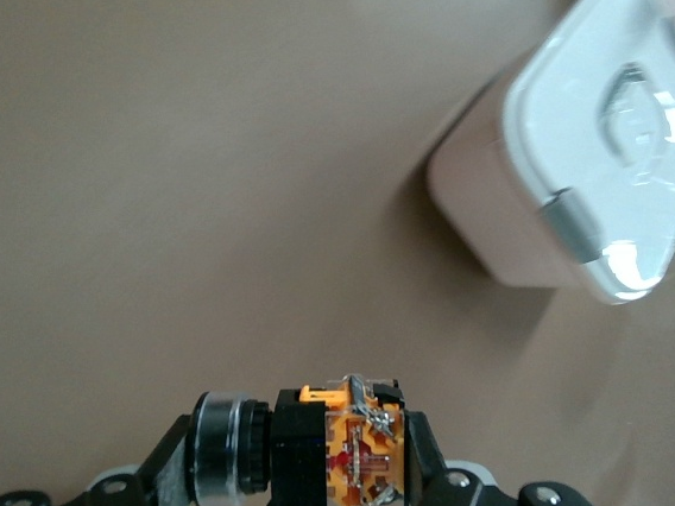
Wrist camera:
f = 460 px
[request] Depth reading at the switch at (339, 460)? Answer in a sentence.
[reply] From the viewpoint of this photo, the switch at (339, 460) is 13.5 cm away.
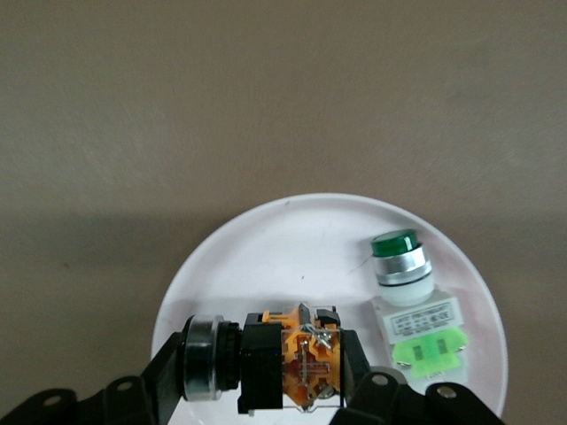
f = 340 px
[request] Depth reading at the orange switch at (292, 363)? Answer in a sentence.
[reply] From the viewpoint of this photo, the orange switch at (292, 363) is 13.6 cm away.
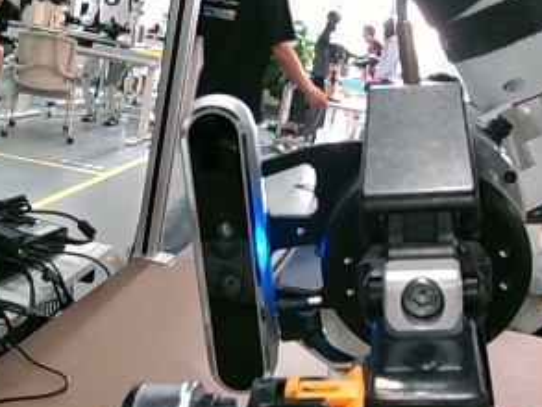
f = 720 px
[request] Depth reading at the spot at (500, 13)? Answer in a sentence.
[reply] From the viewpoint of this photo, the spot at (500, 13) is 33.4 cm away.
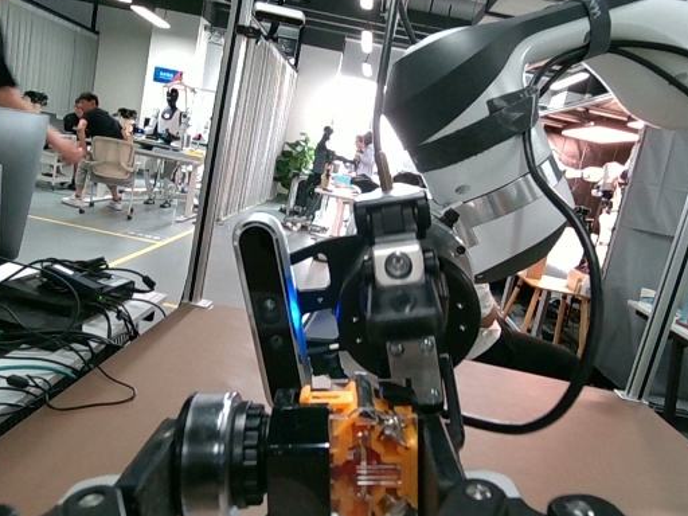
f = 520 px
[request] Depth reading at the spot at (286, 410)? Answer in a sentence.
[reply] From the viewpoint of this photo, the spot at (286, 410) is 14.4 cm away.
